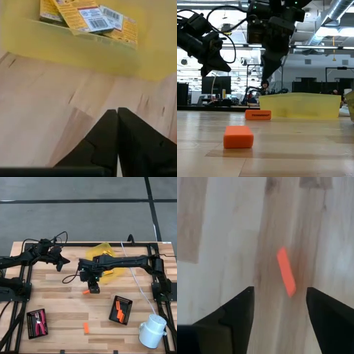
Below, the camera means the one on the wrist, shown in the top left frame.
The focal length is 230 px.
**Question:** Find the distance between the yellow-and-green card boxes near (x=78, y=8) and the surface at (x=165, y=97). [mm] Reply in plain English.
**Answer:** Somewhere around 183 mm.

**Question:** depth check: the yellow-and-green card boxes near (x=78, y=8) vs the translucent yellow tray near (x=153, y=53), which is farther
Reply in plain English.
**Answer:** The yellow-and-green card boxes is deeper.

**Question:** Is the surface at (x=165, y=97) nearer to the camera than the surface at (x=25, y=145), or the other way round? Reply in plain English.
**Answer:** Closer: the surface at (x=25, y=145)

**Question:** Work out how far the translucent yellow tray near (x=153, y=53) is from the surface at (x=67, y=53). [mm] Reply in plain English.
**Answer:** approx 106 mm

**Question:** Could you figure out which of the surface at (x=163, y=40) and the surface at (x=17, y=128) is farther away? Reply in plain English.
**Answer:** I think the surface at (x=163, y=40).

